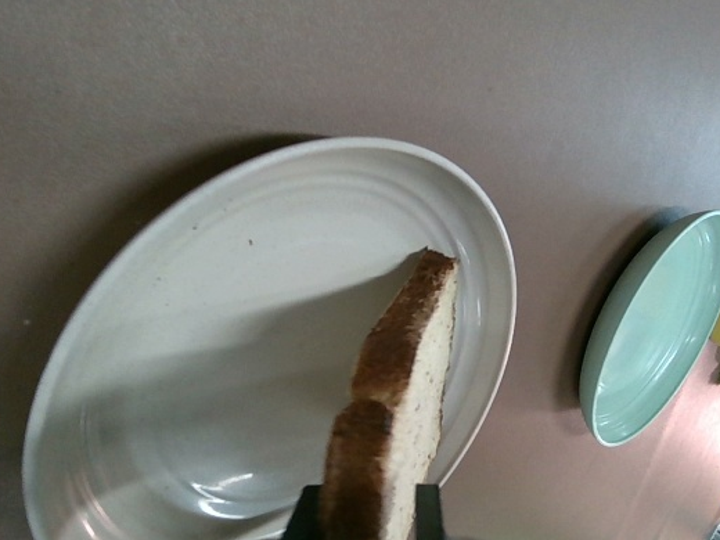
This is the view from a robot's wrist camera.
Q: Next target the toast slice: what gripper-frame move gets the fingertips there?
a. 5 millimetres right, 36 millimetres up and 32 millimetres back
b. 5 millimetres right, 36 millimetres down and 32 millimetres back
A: a. 5 millimetres right, 36 millimetres up and 32 millimetres back
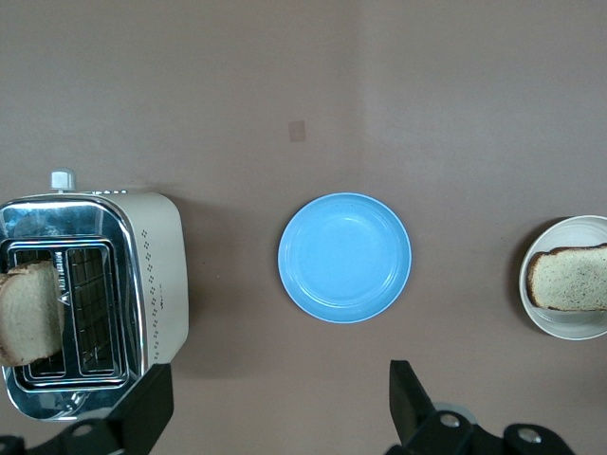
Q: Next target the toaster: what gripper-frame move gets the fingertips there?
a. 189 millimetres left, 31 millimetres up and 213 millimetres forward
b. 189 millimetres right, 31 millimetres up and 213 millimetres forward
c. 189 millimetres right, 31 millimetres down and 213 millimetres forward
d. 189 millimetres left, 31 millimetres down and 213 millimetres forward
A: a. 189 millimetres left, 31 millimetres up and 213 millimetres forward
